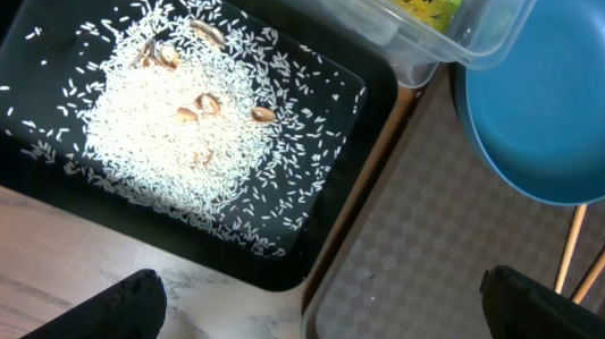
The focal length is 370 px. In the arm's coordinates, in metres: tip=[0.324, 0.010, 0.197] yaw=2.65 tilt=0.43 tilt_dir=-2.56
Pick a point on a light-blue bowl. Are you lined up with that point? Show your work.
Light-blue bowl: pixel (569, 110)
Where the gripper would land: (263, 179)
Gap right in the picture ≈ 0.281 m
Gap up in the picture ≈ 0.061 m
Picture right, in the arm's axes = (cos(yaw), sin(yaw)) = (cos(2.65), sin(2.65)) = (-0.882, 0.472)
Picture up, in the arm's axes = (-sin(yaw), cos(yaw)) = (-0.472, -0.882)
Move = gap right * picture right + gap up * picture up = 0.281 * (-0.882, 0.472) + 0.061 * (-0.472, -0.882) = (-0.277, 0.079) m
Goal = tip + move = (0.324, 0.010) + (-0.277, 0.079) = (0.047, 0.089) m
Distance to move = sqrt((-0.277)^2 + 0.079^2) = 0.288 m
Lined up (within 0.02 m)? 0.288 >= 0.02, so no
